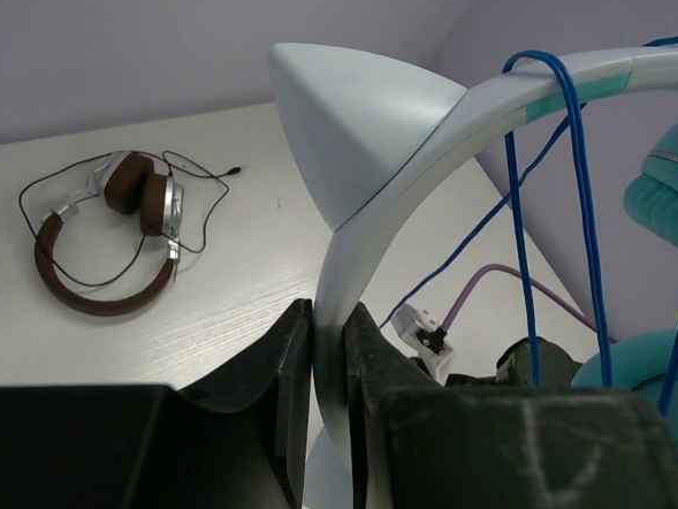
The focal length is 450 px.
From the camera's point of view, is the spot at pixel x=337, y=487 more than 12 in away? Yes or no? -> no
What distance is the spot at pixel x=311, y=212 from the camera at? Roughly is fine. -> 0.70 m or so.
